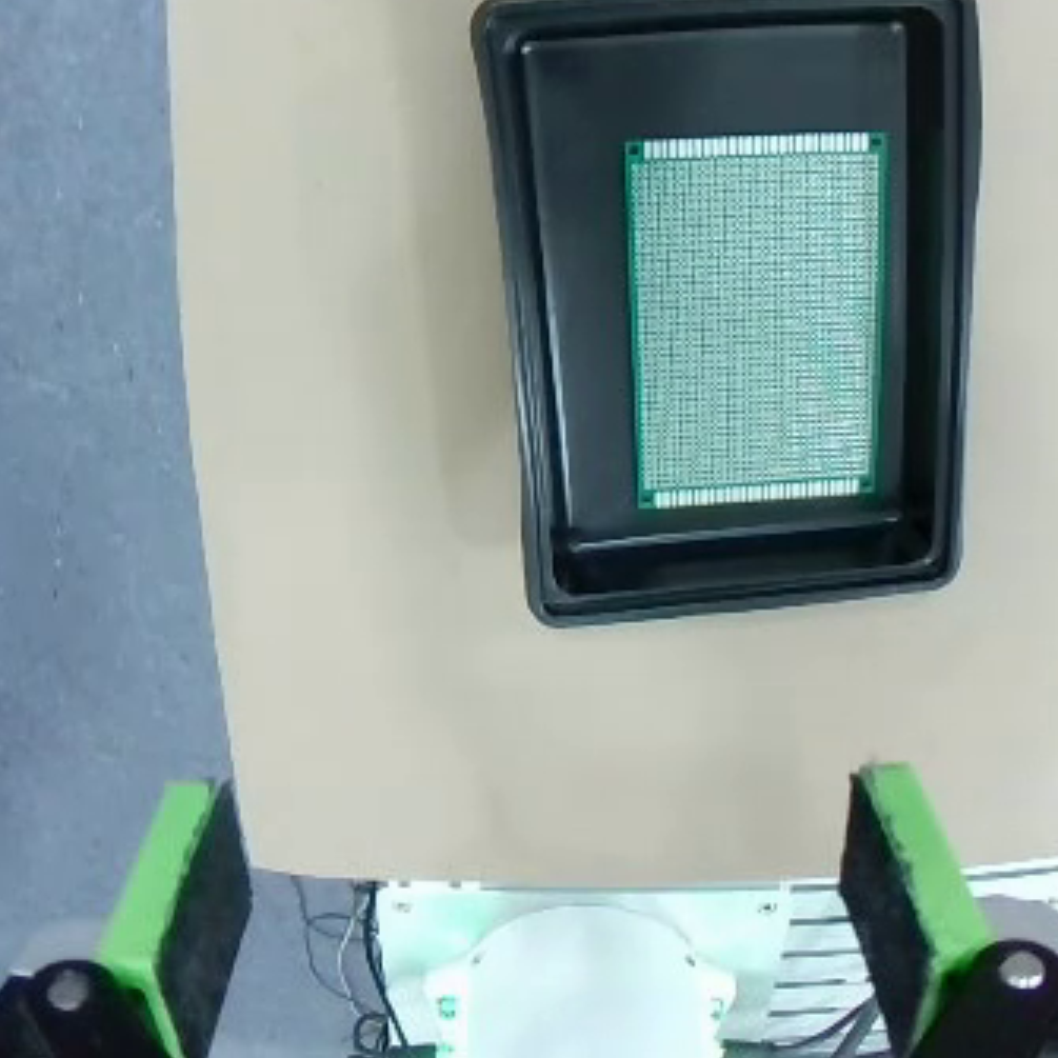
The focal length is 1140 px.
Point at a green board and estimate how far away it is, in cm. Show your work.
Pixel: (756, 235)
Edges: (633, 324), (883, 316)
Span in the image = sqrt((883 - 633)**2 + (324 - 316)**2) = 250 px
Actual span ~ 8.0 cm
Distance from the camera = focal length * actual span / span in the image = 1140 * 8.0 / 250 = 36.5 cm
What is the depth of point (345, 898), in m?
1.619
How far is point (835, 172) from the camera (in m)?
0.331
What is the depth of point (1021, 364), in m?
0.357
